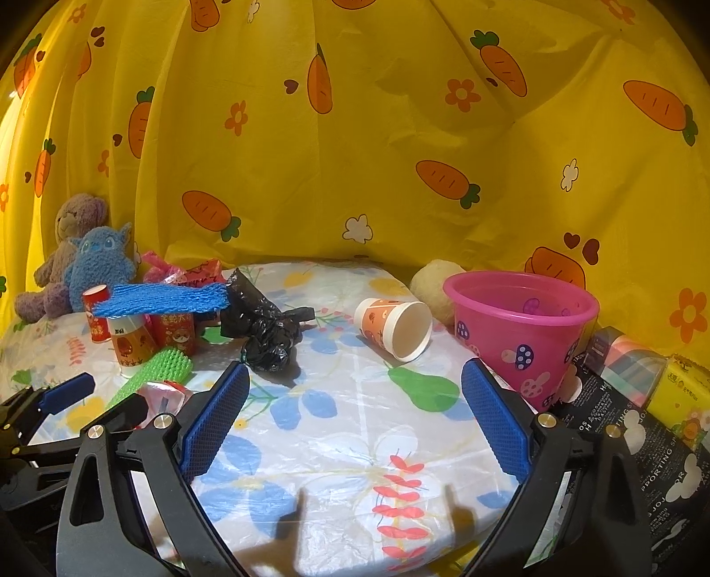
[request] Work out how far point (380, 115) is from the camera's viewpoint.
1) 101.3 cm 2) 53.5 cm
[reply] 2
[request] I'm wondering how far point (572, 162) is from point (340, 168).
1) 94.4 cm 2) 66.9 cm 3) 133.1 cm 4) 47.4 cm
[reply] 4
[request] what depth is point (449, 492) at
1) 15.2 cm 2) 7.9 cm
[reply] 1
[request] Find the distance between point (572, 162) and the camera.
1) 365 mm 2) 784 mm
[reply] 1
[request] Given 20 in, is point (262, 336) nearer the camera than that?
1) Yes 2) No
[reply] 1
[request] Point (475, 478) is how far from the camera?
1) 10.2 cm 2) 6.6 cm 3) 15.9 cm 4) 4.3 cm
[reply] 3
